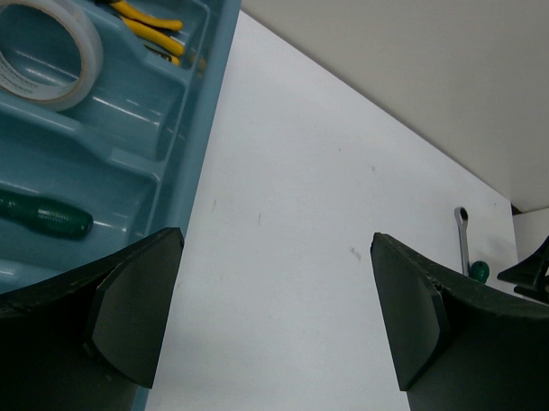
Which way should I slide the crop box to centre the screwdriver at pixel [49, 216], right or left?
Left
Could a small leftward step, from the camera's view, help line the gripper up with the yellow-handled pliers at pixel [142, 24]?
Yes
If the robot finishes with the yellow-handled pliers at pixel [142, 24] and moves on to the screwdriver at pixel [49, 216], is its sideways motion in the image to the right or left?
Left
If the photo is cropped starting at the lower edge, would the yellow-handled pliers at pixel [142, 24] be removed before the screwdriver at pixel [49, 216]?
No
